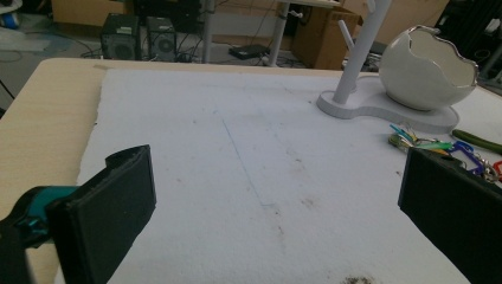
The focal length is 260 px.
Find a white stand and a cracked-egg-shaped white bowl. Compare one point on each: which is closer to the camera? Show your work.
White stand: pixel (369, 103), depth ≈ 38.0 cm
Cracked-egg-shaped white bowl: pixel (428, 75), depth ≈ 34.4 cm
Comparison: 34.4 < 38.0
Answer: cracked-egg-shaped white bowl
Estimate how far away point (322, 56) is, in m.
2.255
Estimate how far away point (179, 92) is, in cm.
33.2
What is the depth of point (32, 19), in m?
2.193
